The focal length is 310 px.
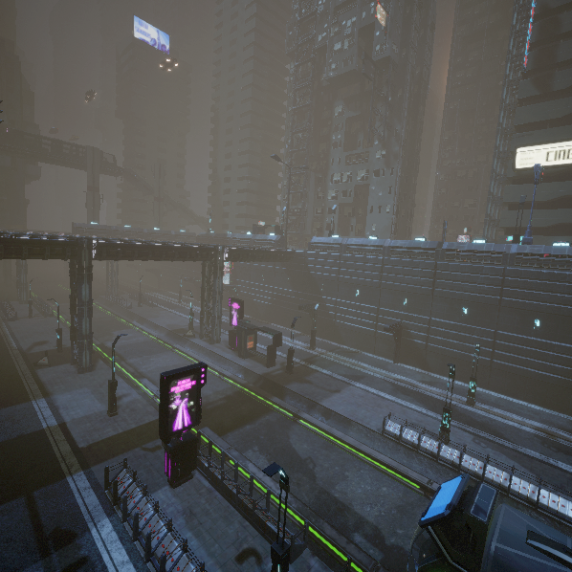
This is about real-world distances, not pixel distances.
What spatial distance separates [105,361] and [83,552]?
23.7m

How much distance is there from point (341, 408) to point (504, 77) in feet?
154

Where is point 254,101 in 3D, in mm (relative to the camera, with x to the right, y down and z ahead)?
(-7451, -44559, 73367)

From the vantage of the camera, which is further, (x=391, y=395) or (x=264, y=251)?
(x=264, y=251)

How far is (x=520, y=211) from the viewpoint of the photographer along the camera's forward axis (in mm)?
35939

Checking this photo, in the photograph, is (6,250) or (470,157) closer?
(6,250)

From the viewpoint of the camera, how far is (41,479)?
624 inches

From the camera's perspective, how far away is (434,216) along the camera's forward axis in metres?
68.1

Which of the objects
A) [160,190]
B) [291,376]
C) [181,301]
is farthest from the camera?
[160,190]

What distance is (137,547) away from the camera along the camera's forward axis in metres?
12.7

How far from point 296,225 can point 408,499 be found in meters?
49.7

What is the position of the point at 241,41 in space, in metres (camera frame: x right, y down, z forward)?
(-10.58, -58.49, 72.34)

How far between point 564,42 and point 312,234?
41362 mm

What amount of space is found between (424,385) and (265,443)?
17135mm

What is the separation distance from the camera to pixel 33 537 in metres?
12.9

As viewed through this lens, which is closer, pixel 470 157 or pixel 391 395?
pixel 391 395

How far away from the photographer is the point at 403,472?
18.3 meters

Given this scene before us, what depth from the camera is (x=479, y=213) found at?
204 ft

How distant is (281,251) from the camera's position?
43024 millimetres

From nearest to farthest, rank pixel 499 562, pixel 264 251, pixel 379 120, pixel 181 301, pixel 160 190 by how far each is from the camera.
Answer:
1. pixel 499 562
2. pixel 264 251
3. pixel 379 120
4. pixel 181 301
5. pixel 160 190

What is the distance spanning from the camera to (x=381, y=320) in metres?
36.5

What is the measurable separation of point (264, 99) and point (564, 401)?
3093 inches

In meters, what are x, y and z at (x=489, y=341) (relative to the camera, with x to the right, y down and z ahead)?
(19.45, 5.25, 29.03)
